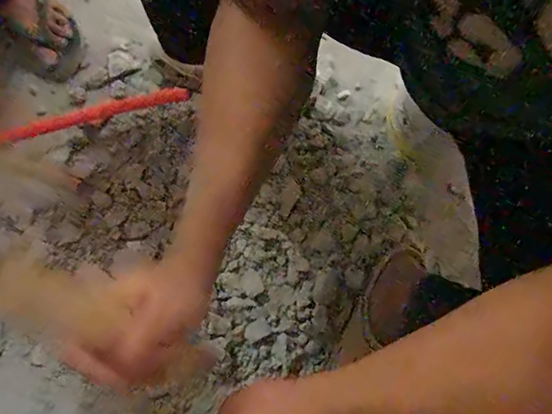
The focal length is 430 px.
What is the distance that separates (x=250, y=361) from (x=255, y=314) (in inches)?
2.66

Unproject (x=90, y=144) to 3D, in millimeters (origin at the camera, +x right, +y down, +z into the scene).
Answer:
(-307, -102, 701)

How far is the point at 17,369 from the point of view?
56.5cm

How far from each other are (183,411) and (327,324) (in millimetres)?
240

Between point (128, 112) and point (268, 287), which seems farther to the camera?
point (128, 112)

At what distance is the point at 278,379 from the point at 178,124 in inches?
16.68

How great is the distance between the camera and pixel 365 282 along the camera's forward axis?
645 mm

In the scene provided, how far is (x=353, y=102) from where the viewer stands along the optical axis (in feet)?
2.548

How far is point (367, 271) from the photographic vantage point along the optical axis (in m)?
0.650

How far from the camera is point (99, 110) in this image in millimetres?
714

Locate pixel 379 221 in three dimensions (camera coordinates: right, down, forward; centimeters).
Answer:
(16.3, 2.4, 67.9)

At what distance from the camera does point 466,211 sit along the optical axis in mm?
718

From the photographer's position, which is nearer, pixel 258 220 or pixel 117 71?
pixel 258 220

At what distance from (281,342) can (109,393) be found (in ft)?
0.858

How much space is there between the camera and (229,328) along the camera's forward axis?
1.998ft

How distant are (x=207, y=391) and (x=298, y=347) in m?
0.142

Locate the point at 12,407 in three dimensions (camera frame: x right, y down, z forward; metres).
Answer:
(-0.341, 0.262, 0.536)

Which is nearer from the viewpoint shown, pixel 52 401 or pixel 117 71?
pixel 52 401

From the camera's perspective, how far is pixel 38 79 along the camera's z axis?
0.723m

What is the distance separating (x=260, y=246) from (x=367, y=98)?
34.1 cm

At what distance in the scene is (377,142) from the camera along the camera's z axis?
0.719 meters
